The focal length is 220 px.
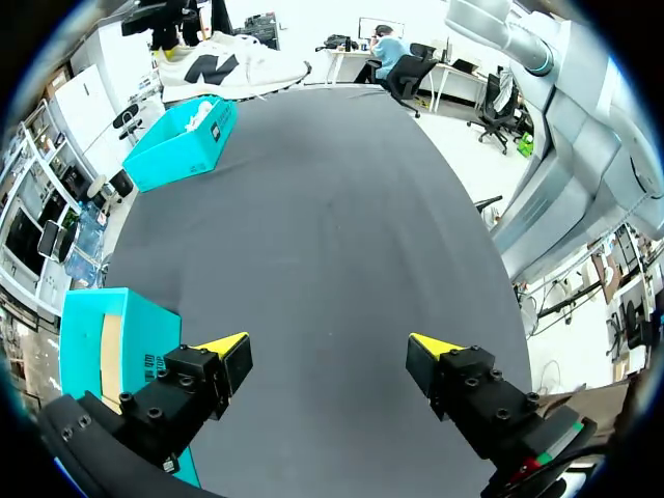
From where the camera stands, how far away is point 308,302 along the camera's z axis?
341 mm

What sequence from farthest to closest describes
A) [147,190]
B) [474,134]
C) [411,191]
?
[474,134] → [147,190] → [411,191]

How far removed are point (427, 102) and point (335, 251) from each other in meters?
3.495

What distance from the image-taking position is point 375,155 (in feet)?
1.726

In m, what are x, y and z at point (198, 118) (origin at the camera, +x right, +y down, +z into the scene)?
(-0.430, -0.443, 0.518)

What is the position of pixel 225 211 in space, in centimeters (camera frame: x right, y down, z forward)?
(-23.0, -9.5, 43.7)

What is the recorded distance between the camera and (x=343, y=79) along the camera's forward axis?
2.410 meters

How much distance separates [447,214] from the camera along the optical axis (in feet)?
1.409

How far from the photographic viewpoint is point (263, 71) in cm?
24.4

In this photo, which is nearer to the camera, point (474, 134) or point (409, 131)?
point (409, 131)

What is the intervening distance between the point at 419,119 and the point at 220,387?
2890mm

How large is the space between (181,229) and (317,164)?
0.363 meters

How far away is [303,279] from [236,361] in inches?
10.89

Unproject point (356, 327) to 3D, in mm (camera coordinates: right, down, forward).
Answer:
(40, 111, 321)

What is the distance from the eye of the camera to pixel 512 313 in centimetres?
31.5

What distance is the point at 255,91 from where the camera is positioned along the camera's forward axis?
0.885ft

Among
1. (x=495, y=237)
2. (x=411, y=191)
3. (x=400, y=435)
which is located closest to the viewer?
(x=400, y=435)

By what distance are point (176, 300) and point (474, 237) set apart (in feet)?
2.038

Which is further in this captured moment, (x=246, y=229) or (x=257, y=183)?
(x=257, y=183)

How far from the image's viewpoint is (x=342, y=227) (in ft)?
1.345

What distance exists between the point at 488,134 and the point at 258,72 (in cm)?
336.0

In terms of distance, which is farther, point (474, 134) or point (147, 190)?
point (474, 134)

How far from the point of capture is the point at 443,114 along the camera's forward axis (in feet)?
7.581
